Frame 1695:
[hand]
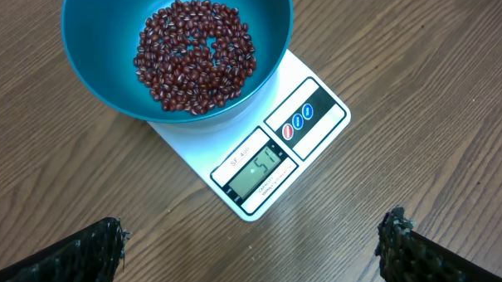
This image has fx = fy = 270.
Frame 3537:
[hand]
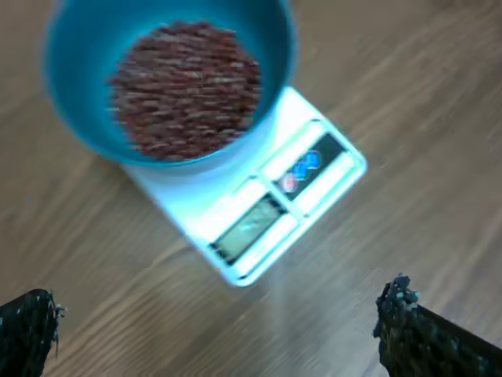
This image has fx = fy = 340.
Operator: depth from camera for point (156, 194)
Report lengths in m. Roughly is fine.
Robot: 0.28 metres
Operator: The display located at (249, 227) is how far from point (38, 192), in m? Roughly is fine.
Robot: 0.20 metres
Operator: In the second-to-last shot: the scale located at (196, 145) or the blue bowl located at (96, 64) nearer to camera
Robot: the blue bowl
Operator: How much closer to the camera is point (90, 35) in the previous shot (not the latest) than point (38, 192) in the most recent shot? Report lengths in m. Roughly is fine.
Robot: 0.08 metres
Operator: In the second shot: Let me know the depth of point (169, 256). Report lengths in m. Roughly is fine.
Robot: 0.29 metres
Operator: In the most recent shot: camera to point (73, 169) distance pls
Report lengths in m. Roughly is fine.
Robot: 0.30 metres
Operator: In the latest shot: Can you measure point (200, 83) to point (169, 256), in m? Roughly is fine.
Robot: 0.15 metres
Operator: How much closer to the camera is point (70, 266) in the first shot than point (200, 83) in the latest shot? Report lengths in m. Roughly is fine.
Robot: 0.19 metres
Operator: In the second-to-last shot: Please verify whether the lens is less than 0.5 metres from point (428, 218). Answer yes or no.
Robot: yes
